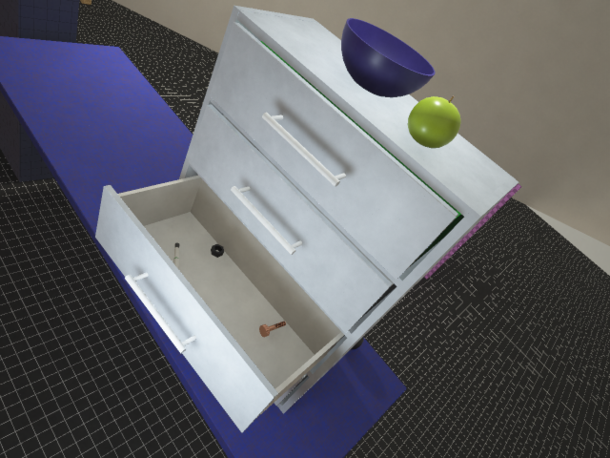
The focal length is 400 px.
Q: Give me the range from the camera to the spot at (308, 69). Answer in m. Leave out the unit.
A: 0.611
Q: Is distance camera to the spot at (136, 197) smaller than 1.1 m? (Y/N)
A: Y.
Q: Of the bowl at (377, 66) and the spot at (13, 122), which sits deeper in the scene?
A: spot at (13, 122)
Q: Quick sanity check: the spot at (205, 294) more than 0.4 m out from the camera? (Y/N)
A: Y.
